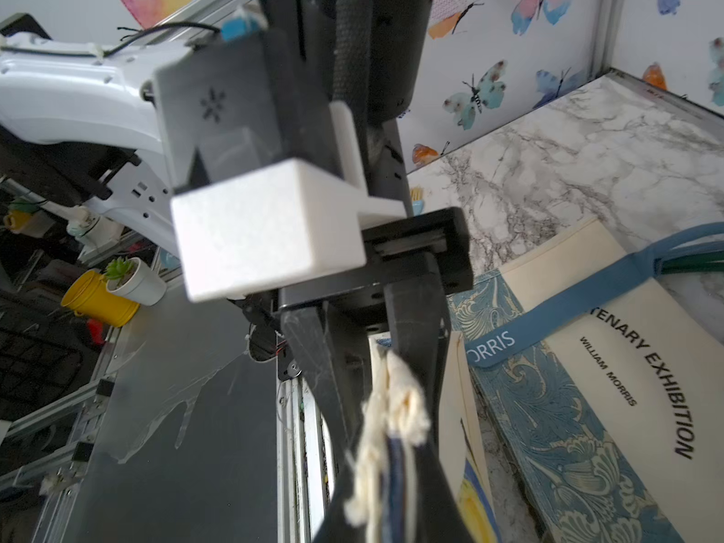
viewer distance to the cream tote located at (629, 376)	32.5 cm
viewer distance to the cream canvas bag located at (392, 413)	8.1 cm
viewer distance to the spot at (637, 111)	52.3 cm
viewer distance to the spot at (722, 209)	38.4 cm
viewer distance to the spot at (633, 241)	41.6 cm
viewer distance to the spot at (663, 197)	42.6 cm
